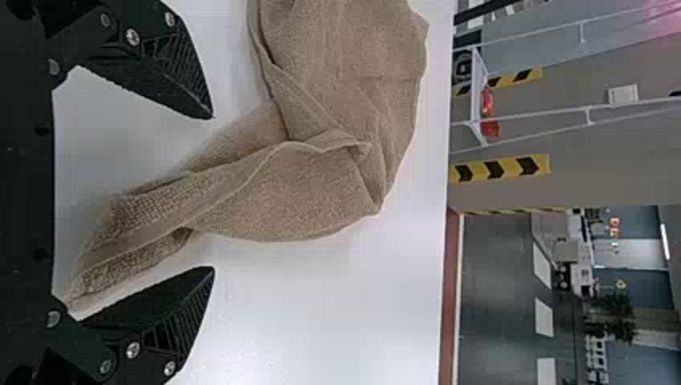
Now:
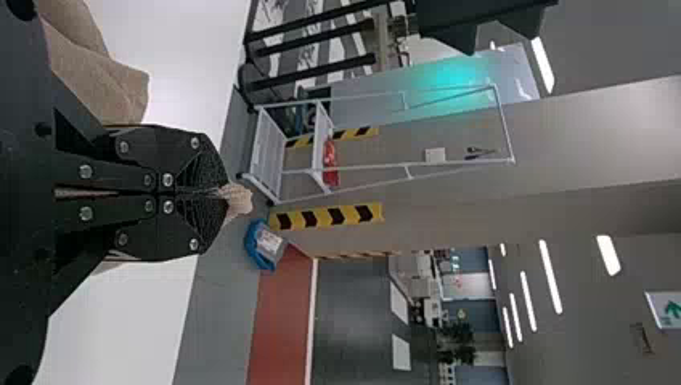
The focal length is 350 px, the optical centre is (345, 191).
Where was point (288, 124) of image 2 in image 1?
hidden
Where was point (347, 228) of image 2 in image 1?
[505, 182]
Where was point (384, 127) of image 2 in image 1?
[549, 68]
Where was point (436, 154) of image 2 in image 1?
[622, 94]
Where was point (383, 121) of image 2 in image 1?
[550, 60]
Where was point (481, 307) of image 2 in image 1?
[646, 278]
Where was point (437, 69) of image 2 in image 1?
out of view
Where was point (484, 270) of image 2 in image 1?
[653, 236]
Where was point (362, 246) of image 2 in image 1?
[519, 202]
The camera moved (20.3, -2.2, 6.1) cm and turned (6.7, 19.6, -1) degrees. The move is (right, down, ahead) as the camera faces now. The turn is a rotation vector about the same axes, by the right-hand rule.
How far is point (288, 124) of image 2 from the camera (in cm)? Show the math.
Same point in image 1: hidden, so can't triangulate
Depth ≈ 280.4 cm
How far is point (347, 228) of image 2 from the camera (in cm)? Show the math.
Same point in image 1: (505, 182)
Lens distortion: small
With the camera's turn undone = (505, 182) rotated by (-6.7, -19.6, 1) degrees = (375, 224)
Shift in x = 375 - 347 = 28 px
Pixels from centre = 375 - 345 = 30 px
Depth = (focal length · move right - pixels from centre · move ahead) / shift = (350 · 20.3 - 30 · 6.1) / 28 = (7105 - 183) / 28 = 6922 / 28 = 247.2 cm
